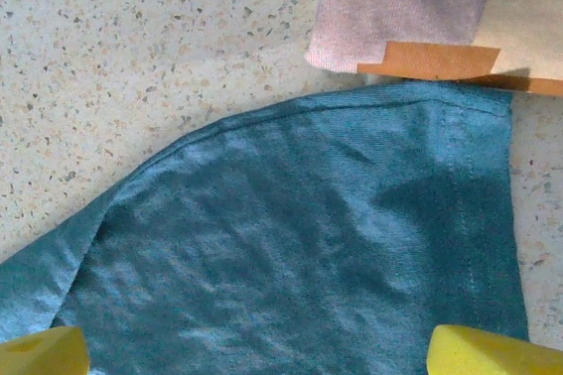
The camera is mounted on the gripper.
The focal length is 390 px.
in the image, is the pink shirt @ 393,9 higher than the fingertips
yes
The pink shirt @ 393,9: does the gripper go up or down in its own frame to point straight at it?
up
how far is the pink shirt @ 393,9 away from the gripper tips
9.0 centimetres
